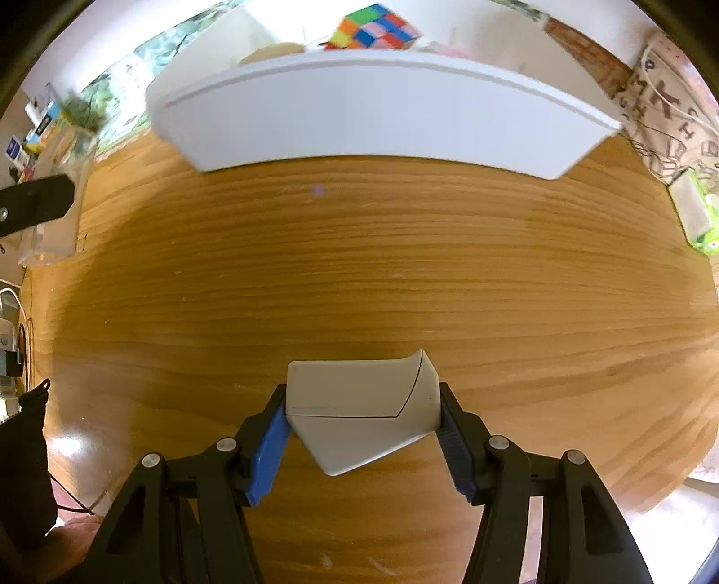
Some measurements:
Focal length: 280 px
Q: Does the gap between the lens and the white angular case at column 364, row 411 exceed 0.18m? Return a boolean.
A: false
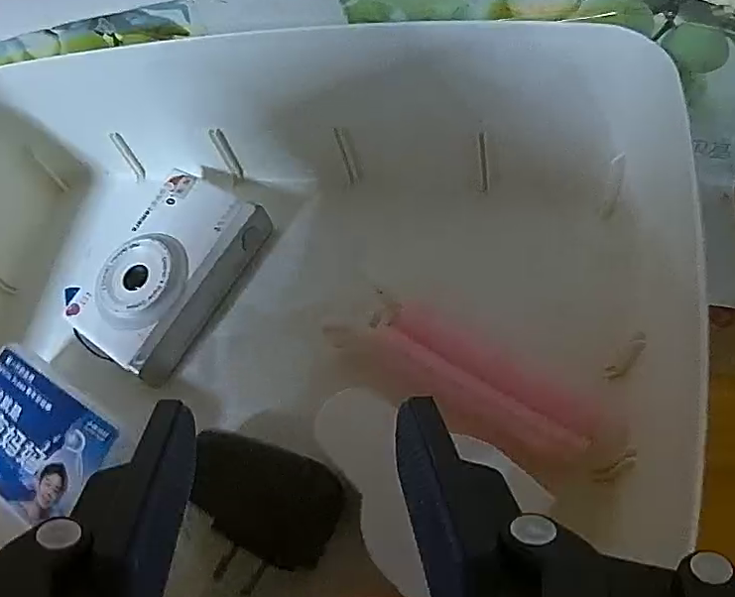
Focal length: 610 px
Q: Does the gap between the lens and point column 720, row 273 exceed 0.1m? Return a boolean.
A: true
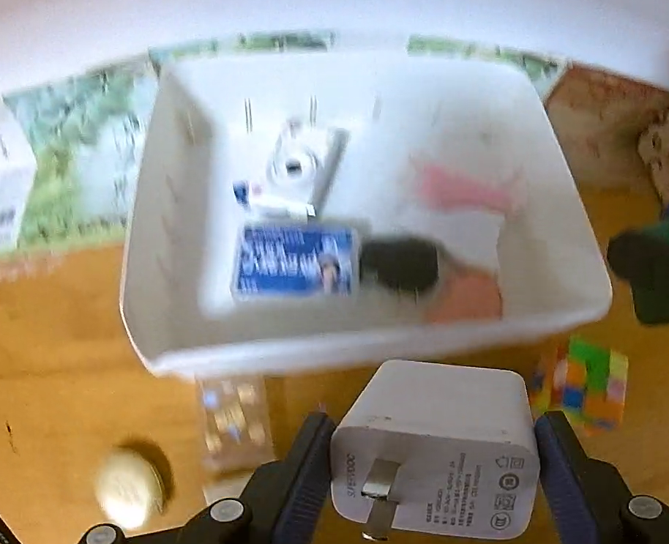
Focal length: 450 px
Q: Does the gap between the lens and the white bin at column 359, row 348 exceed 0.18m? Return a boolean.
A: true
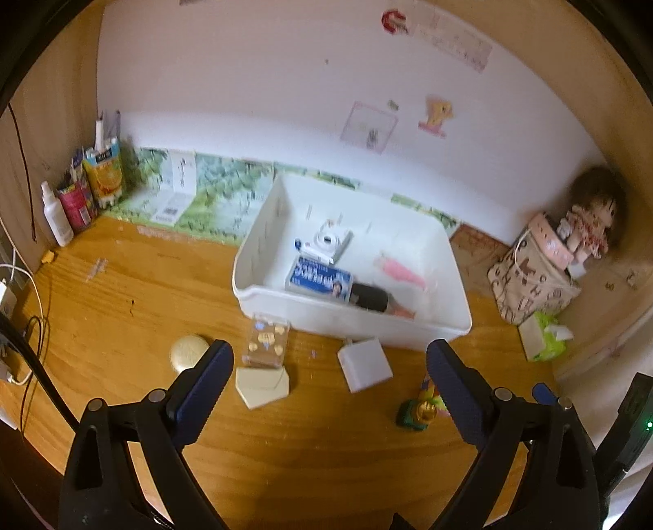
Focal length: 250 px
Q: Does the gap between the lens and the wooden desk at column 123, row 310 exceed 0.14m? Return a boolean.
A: true
